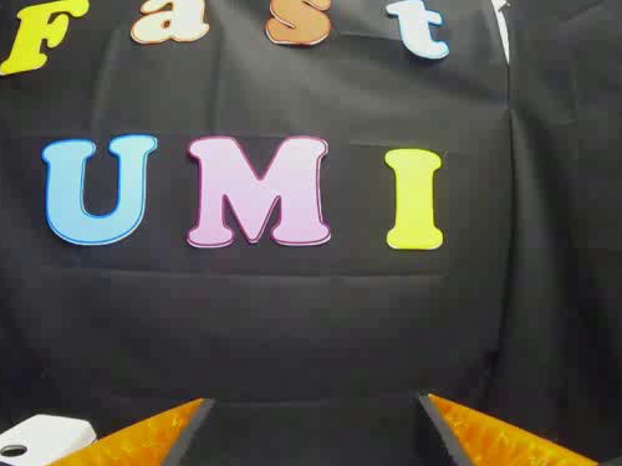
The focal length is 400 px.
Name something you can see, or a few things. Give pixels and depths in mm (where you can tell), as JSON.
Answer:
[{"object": "white tank", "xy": [10, 452]}, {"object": "dark cloth wall", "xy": [285, 331], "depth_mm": 995}]

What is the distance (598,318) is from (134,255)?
1.182 meters

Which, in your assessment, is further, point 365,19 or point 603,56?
point 365,19

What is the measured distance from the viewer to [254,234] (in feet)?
3.290

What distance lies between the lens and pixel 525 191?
107.3cm

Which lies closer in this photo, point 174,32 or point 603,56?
point 603,56

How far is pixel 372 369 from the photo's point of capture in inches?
40.30

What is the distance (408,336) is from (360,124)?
0.681 m

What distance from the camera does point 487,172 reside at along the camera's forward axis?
3.621 ft

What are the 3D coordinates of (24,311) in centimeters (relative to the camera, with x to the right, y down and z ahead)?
(-81.1, 25.7, 89.5)

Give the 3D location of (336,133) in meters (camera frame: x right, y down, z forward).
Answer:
(0.068, -0.310, 1.059)

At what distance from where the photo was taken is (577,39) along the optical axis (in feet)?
2.680

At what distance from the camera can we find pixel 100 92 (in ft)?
3.209

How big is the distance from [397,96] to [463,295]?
2.257 feet

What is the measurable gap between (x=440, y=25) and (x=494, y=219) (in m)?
0.785

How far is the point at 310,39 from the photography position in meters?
1.081

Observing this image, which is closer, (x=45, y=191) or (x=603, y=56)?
(x=603, y=56)

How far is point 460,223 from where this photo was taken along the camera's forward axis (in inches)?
42.49
